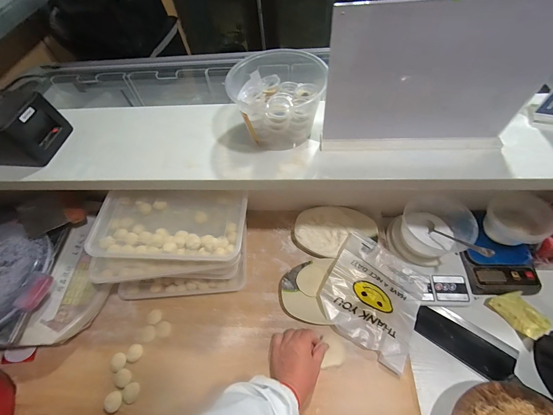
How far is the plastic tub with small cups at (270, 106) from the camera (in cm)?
47.7
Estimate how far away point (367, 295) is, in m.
0.54
